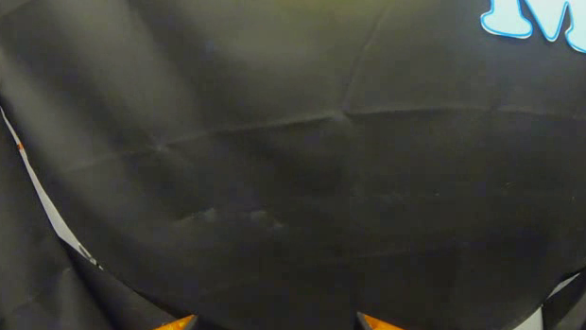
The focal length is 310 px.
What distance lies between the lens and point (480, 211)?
0.604 metres

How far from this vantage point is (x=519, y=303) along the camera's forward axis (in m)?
0.804

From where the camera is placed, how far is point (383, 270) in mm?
673

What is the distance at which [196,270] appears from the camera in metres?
0.611

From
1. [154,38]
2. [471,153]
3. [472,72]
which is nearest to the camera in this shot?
[154,38]

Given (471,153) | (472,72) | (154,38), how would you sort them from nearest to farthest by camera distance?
(154,38) < (472,72) < (471,153)

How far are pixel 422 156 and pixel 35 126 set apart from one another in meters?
0.712

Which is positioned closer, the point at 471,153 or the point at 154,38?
the point at 154,38

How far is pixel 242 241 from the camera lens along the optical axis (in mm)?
604

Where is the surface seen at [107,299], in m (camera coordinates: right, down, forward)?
(-0.401, 0.317, 0.516)

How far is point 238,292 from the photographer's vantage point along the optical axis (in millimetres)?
661

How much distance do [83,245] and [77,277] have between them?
0.275 feet

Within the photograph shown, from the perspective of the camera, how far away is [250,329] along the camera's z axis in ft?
2.442

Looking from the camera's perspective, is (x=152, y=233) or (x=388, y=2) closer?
(x=388, y=2)

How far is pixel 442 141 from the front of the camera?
54.6cm

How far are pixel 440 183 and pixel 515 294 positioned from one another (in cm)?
67.6

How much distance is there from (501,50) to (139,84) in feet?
2.141

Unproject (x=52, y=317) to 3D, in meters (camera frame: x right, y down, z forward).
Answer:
(-0.486, 0.330, 0.403)

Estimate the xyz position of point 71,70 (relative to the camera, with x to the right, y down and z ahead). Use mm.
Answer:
(-360, -195, 394)

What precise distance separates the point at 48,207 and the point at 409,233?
74.9 centimetres

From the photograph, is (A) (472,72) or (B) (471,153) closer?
(A) (472,72)

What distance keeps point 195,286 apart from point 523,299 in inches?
43.90

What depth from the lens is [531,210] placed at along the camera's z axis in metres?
0.600
